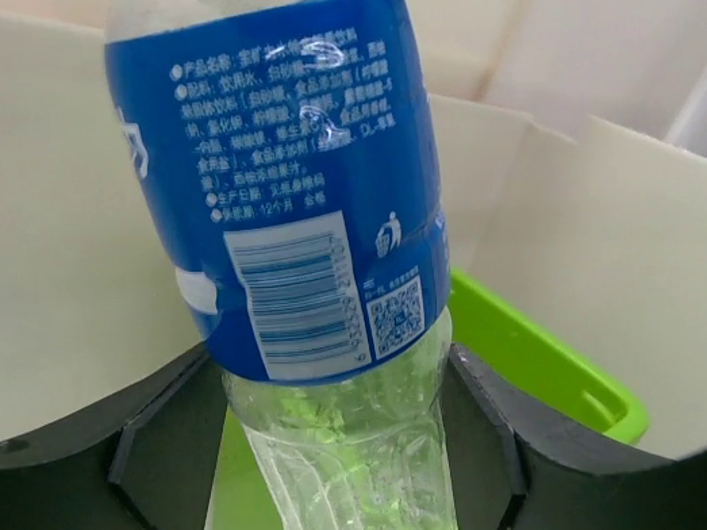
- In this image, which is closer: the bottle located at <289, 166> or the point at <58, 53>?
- The bottle located at <289, 166> is in front.
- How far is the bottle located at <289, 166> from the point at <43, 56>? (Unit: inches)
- Around 15.4 in, point to point.
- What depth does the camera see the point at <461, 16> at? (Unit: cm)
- Close to 67.6 cm.
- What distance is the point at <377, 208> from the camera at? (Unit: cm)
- Around 10.0 cm.
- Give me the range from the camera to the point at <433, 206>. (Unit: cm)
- Around 11.2 cm.
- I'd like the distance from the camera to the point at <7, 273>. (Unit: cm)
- Around 44.9 cm.
